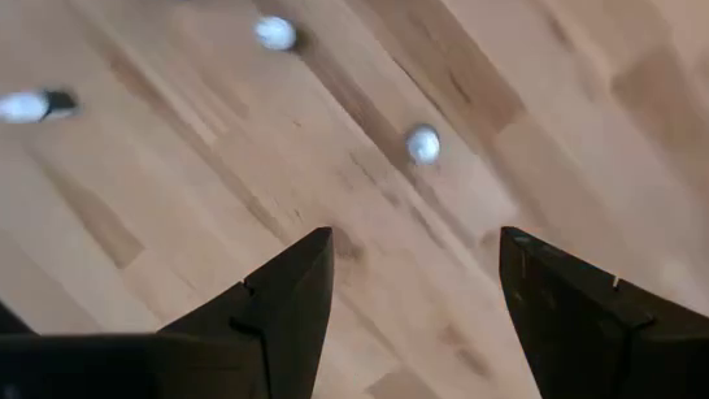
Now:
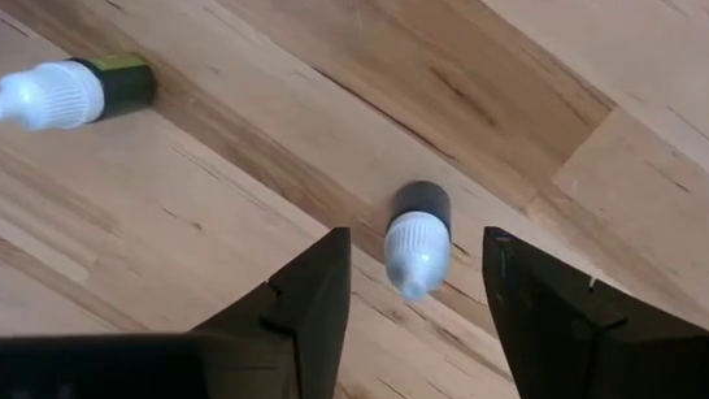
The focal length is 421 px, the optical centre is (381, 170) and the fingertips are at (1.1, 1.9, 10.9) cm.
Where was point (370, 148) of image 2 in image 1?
[405, 101]
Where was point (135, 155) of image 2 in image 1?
[278, 77]
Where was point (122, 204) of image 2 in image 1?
[257, 102]
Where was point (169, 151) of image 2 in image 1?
[299, 80]
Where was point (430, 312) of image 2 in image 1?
[413, 199]
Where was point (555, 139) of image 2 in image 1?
[497, 120]
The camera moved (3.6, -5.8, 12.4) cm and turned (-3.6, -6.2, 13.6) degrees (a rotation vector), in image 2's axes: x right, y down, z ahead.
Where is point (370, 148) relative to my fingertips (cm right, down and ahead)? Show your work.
Match in image 1: (405, 101)
Lens distortion: small
With the camera's turn undone = (405, 101) rotated by (3.6, 6.2, -13.6) degrees = (431, 64)
Disparity in y = 64 − 148 = -84 px
Pixels from centre = 64 − 170 = -106 px
Depth = (focal length × move down − pixels from centre × move ahead) ÷ disparity = (421 × (-5.8) − (-106) × 12.4) ÷ (-84) = (-2441.8 − (-1314.4)) ÷ (-84) = -1127.4 ÷ (-84) = 13.4 cm
Right of the camera = (x − centre x) × depth ÷ focal length = (370 − 381) × 13.4 ÷ 421 = -0.4 cm
Down from the camera = (y − centre y) × depth ÷ focal length = (148 − 170) × 13.4 ÷ 421 = -0.7 cm
Offset = (right, down, depth) − fingertips = (-0.4, -0.7, 13.4) − (1.1, 1.9, 10.9) = (-1.5, -2.6, 2.5) cm
Between the fingers? no
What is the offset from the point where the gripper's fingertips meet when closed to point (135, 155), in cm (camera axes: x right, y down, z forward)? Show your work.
Match in image 1: (278, 77)
Lens distortion: small
With the camera's turn undone = (278, 77) rotated by (3.6, 6.2, -13.6) degrees = (302, 73)
Disparity in x = 302 − 135 = 167 px
Pixels from centre = 302 − 381 = -79 px
Depth = (focal length × move right − pixels from centre × move ahead) ÷ disparity = (421 × 3.6 − (-79) × 12.4) ÷ 167 = (1515.6 − (-979.6)) ÷ 167 = 2495.2 ÷ 167 = 14.9 cm
Right of the camera = (x − centre x) × depth ÷ focal length = (135 − 381) × 14.9 ÷ 421 = -8.7 cm
Down from the camera = (y − centre y) × depth ÷ focal length = (155 − 170) × 14.9 ÷ 421 = -0.5 cm
Offset = (right, down, depth) − fingertips = (-8.7, -0.5, 14.9) − (1.1, 1.9, 10.9) = (-9.8, -2.4, 4.0) cm
Between the fingers? no
